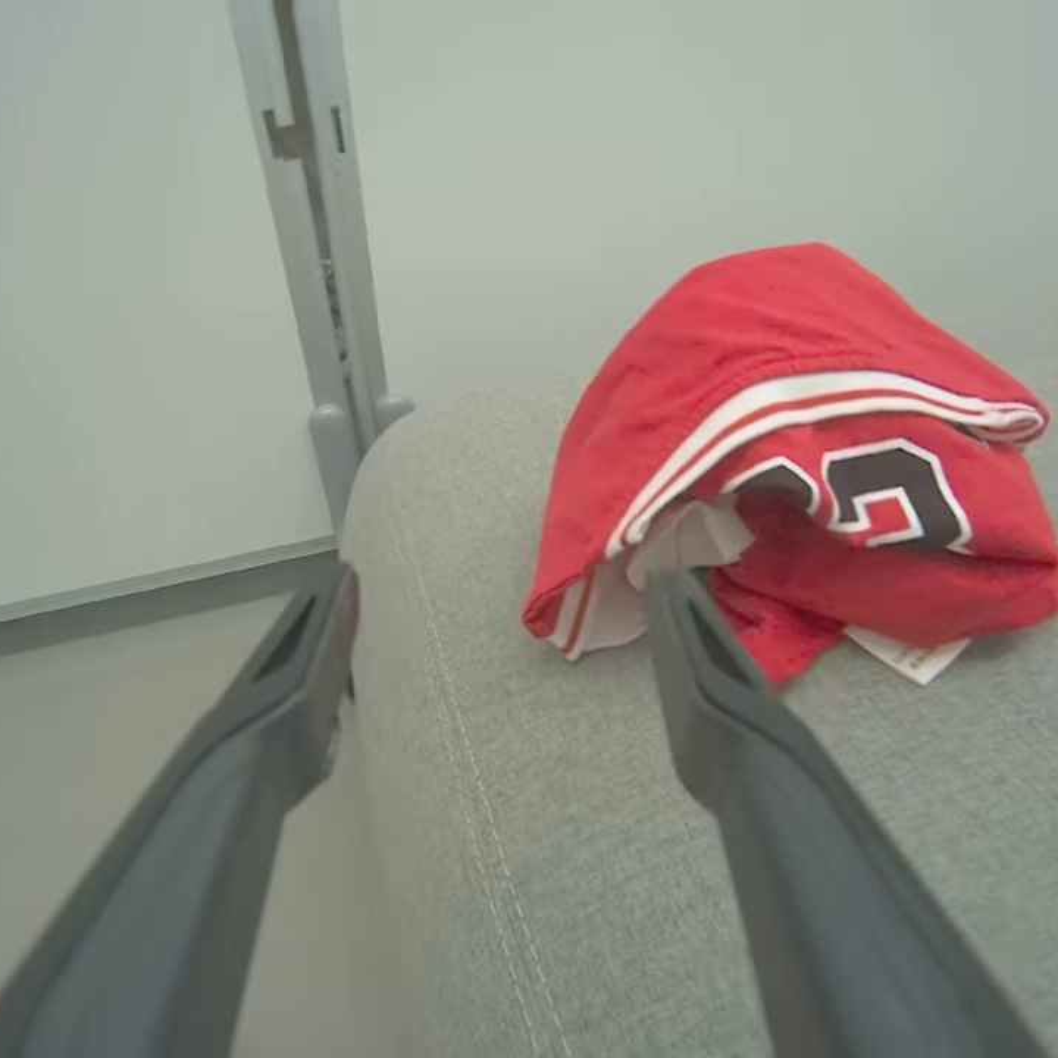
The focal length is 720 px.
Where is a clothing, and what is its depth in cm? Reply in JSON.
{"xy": [795, 435], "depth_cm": 21.7}
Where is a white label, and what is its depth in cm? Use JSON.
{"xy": [919, 663], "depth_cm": 23.6}
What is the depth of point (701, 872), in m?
0.201
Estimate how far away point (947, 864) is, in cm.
18.8
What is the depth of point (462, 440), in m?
0.429
